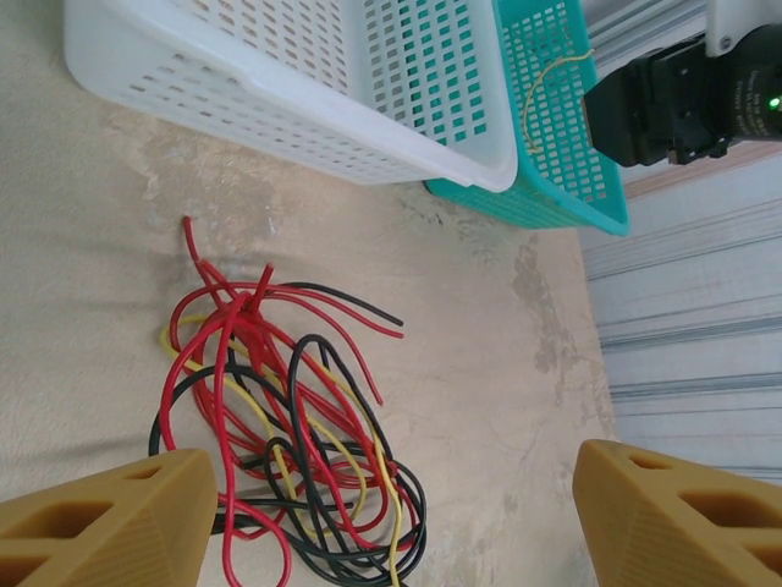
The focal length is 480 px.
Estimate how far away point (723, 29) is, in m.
0.239
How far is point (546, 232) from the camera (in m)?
0.609
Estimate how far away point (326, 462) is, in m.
0.253
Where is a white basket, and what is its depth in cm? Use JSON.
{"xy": [308, 61], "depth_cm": 32.7}
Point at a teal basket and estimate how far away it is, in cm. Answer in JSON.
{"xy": [579, 177], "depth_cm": 53.2}
